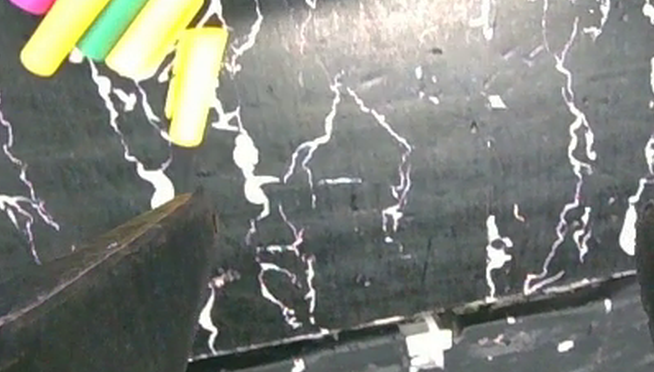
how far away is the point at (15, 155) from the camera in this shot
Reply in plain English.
Estimated at 0.260 m.
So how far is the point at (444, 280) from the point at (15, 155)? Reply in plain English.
Just about 0.172 m.
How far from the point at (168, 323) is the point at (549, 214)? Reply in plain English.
~0.208 m
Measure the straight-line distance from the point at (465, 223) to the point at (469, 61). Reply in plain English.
Somewhere around 0.071 m.
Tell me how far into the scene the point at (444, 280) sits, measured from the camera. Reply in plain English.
0.309 m.
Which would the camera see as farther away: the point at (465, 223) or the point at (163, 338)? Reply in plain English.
The farther one is the point at (465, 223).
